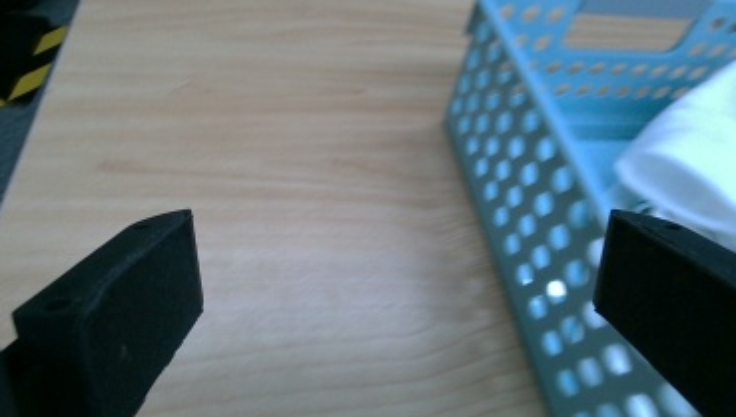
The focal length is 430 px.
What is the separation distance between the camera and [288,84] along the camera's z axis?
0.27 m

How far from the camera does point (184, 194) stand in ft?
0.69

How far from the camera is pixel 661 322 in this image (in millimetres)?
78

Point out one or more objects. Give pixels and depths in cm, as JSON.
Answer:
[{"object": "basket", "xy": [531, 194], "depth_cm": 17.7}, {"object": "white garment", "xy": [711, 164], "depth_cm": 19.9}]

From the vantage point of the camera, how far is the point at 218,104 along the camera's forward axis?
247 millimetres

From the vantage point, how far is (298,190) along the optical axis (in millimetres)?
222

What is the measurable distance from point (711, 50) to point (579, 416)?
0.787ft

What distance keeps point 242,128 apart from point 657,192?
21.2 cm

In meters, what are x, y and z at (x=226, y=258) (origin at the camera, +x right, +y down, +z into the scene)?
(-0.064, 0.023, 0.195)

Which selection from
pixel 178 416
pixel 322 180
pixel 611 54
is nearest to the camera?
pixel 178 416

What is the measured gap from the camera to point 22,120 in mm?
1001

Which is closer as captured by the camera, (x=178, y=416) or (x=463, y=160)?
(x=178, y=416)

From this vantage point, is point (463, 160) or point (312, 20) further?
point (312, 20)

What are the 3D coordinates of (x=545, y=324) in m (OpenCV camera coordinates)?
(0.071, 0.046, 0.176)

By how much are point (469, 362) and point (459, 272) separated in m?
0.04

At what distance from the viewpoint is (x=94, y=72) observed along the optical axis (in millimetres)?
245

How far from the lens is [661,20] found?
0.40 m

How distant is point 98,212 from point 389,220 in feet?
0.45
